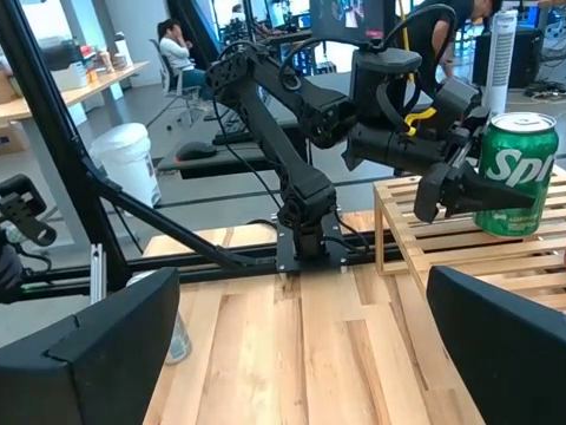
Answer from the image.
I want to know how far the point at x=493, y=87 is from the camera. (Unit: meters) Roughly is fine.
3.39 m
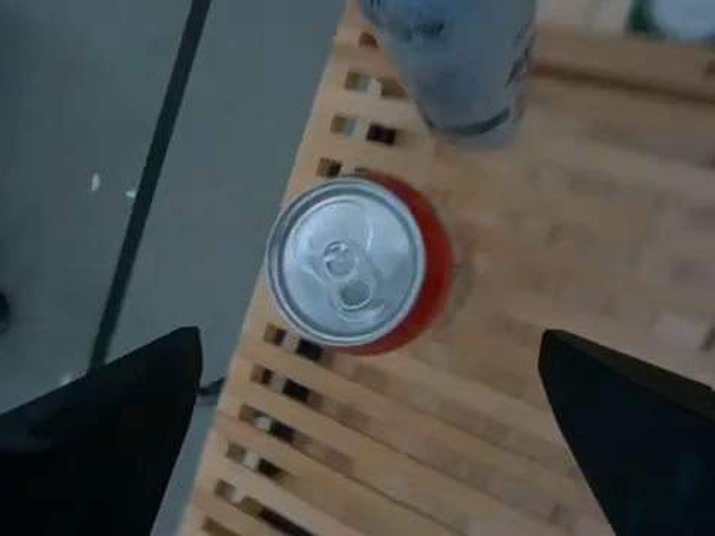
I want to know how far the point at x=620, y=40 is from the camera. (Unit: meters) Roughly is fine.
0.24 m
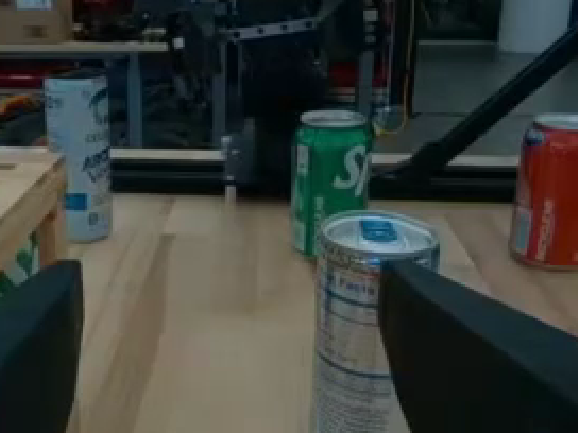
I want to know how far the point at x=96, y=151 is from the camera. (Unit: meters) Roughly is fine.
0.61 m
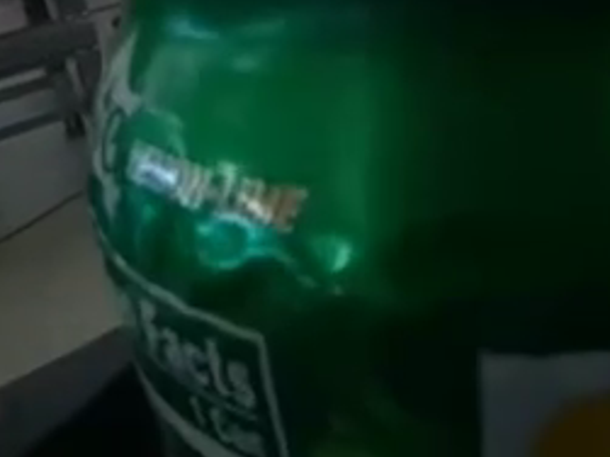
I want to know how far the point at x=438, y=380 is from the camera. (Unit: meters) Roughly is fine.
0.05 m
